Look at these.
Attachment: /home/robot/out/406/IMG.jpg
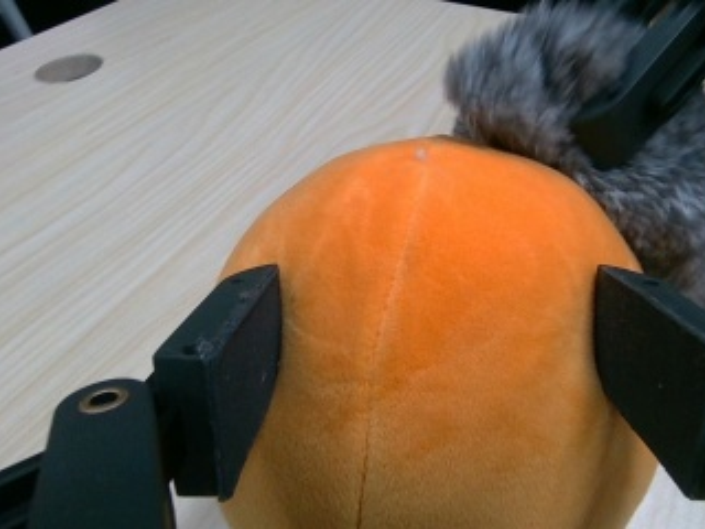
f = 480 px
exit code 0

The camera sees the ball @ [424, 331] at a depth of 8.3 cm.
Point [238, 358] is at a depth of 7.4 cm.
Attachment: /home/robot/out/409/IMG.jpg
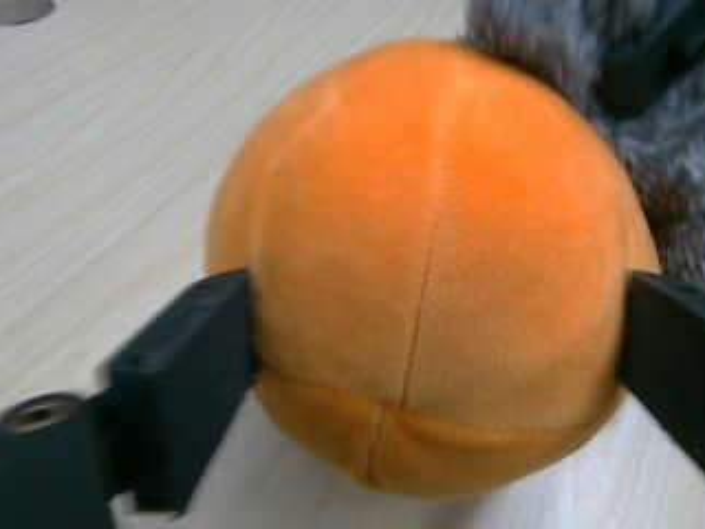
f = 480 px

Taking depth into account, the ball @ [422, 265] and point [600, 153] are 4.3 cm apart.
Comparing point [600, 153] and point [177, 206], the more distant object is point [177, 206].
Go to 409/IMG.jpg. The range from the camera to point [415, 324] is 7.9 cm.
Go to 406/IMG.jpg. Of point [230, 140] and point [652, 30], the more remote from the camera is point [230, 140].
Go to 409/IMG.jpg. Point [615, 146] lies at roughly 11.8 cm from the camera.
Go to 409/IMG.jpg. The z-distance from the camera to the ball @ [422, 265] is 7.9 cm.
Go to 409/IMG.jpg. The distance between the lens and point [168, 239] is 22.8 cm.
